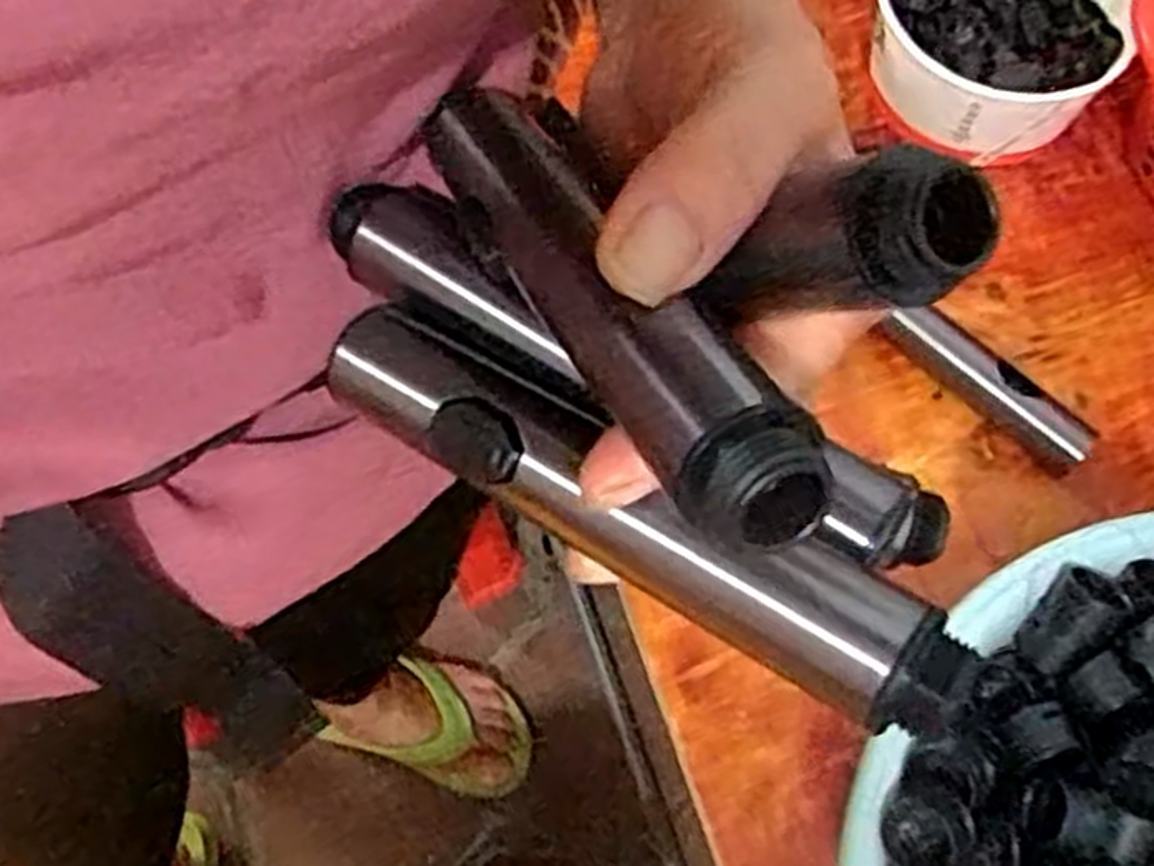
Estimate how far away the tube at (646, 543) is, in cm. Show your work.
Opposite edges: (343, 331), (946, 693)
True size ~ 14.4 cm
Apparent size = sqrt((946 - 343)**2 + (693 - 331)**2) = 703 px
Focal length ~ 1200 px
Distance from the camera = focal length * true size / apparent size = 1200 * 14.4 / 703 = 24.6 cm
